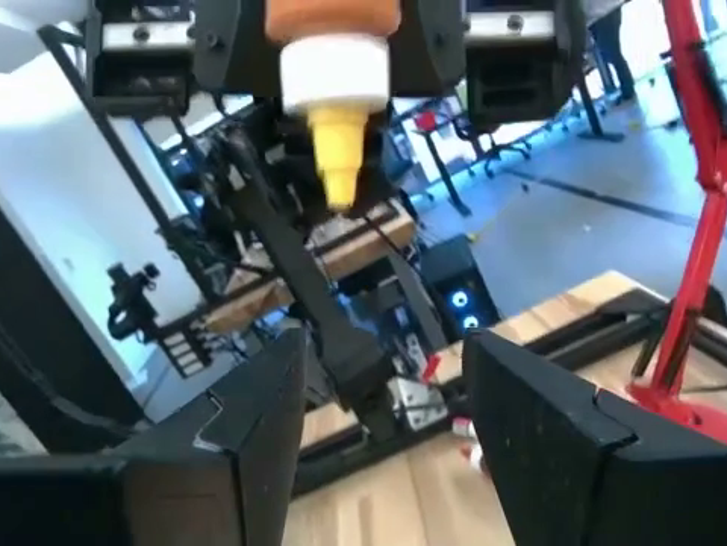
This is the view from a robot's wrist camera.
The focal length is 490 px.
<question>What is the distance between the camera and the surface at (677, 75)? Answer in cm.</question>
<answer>It's about 39.7 cm away.</answer>
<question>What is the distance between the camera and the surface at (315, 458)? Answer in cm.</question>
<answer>It's about 68.7 cm away.</answer>
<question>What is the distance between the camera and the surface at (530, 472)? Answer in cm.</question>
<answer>It's about 8.1 cm away.</answer>
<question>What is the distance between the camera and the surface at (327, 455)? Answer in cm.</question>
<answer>It's about 68.1 cm away.</answer>
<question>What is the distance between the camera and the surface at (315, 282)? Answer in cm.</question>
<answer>It's about 57.5 cm away.</answer>
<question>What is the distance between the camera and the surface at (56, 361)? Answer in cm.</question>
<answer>It's about 250.7 cm away.</answer>
